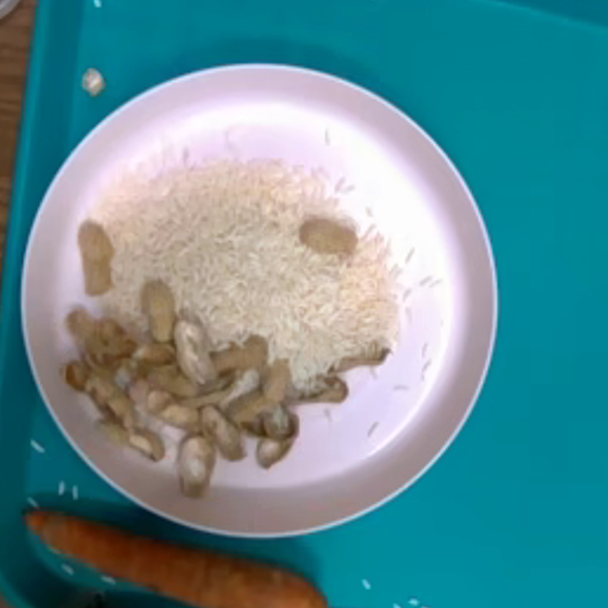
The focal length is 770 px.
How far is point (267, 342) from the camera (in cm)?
30.6
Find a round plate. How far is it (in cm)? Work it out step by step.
Position in the image: (250, 109)
Endpoints: (22, 301), (496, 301)
Size in pixels = 496 - 22 = 474 px
True size ≈ 18.7 cm
Distance from the camera = focal length * true size / size in pixels = 770 * 18.7 / 474 = 30.4 cm
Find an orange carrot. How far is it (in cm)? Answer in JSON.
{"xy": [250, 592], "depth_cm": 30.4}
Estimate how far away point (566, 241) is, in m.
0.343
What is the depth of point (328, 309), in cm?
31.4
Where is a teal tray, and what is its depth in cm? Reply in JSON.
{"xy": [564, 71], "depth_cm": 33.6}
